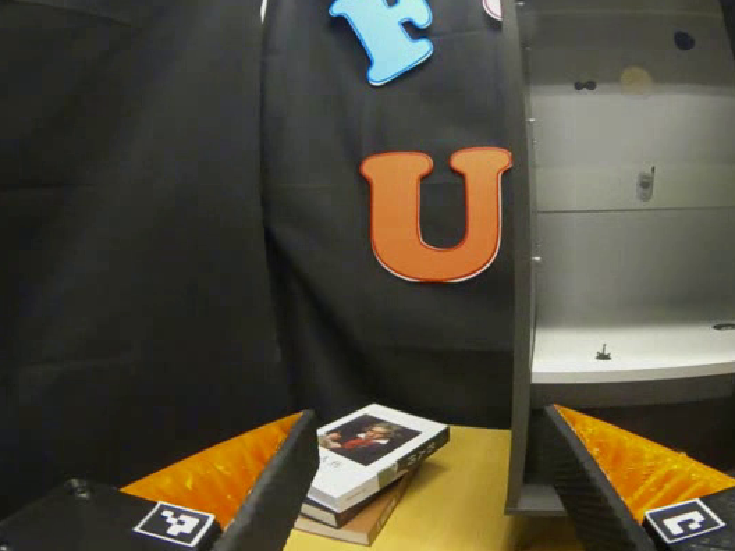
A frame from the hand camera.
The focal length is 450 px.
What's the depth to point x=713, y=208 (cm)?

51.2

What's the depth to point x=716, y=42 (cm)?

44.5

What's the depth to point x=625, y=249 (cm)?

57.4

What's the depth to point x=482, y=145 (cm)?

80.2

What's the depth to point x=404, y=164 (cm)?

87.4

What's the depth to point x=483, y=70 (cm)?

78.9

